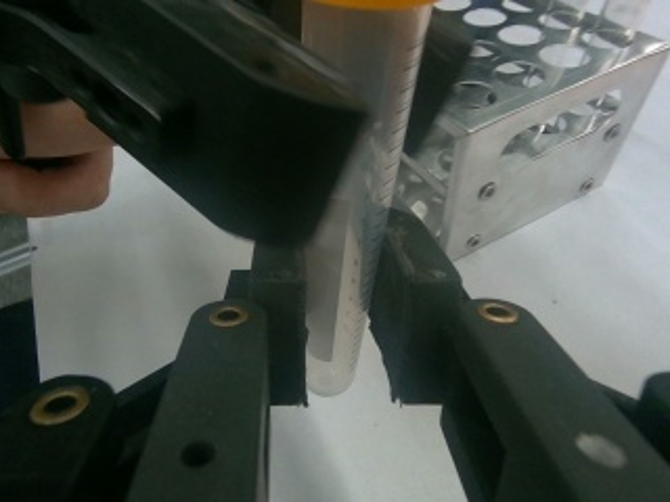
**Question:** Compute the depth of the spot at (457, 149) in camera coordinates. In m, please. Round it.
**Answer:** The depth is 0.17 m.

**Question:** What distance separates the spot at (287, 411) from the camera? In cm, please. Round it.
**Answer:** Around 17 cm.

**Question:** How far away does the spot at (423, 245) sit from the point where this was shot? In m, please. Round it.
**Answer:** 0.09 m or so.

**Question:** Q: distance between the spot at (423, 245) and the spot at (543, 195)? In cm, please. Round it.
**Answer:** I'd say 16 cm.

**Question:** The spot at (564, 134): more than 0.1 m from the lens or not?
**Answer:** yes

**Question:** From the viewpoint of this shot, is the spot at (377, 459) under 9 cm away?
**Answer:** no

